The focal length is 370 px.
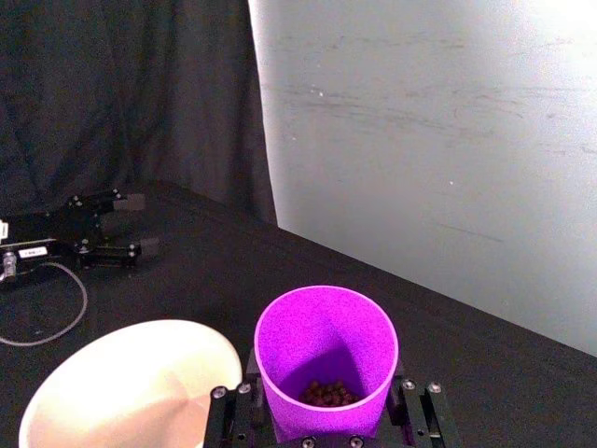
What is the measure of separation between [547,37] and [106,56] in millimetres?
782

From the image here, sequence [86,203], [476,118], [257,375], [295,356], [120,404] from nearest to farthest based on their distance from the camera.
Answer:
1. [257,375]
2. [295,356]
3. [120,404]
4. [86,203]
5. [476,118]

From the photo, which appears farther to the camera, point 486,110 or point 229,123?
point 229,123

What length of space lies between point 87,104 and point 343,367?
792 millimetres

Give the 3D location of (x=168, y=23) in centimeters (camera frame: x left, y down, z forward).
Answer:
(27.6, -42.9, 77.8)

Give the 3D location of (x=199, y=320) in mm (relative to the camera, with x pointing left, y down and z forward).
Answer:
(114, 112, 426)

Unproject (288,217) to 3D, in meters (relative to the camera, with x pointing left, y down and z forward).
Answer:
(0.025, -0.022, 1.053)

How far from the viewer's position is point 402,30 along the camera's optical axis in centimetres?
66.4

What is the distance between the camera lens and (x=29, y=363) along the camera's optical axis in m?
0.37

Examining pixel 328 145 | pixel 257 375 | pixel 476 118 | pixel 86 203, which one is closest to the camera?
pixel 257 375

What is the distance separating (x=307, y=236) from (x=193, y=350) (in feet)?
2.44

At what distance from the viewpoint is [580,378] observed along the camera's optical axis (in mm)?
333

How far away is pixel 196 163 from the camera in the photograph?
928 millimetres

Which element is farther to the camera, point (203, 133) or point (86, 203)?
point (203, 133)

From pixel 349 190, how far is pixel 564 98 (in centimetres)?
44.0

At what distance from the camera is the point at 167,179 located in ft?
3.00

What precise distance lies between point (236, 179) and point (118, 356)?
0.69 m

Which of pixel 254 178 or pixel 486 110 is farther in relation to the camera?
pixel 254 178

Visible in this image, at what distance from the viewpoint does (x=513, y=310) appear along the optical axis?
0.70m

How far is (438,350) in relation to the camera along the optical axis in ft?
1.21

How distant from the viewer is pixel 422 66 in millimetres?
662

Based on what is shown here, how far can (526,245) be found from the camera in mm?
644

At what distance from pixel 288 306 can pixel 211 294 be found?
335mm
